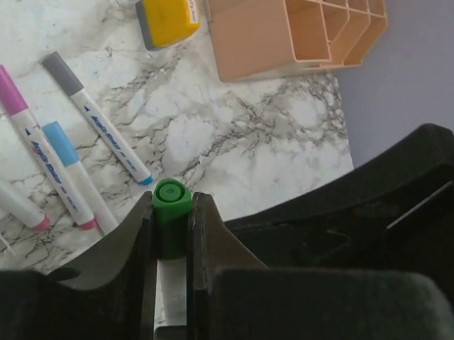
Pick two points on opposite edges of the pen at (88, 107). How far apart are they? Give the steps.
Actual span: about 12.2 cm
Opposite edges: (48, 55), (149, 184)
Span in the image = sqrt((149 - 48)^2 + (184 - 55)^2) = 164 px
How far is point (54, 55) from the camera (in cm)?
26.1
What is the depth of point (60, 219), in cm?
26.3
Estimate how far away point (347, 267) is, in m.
0.175
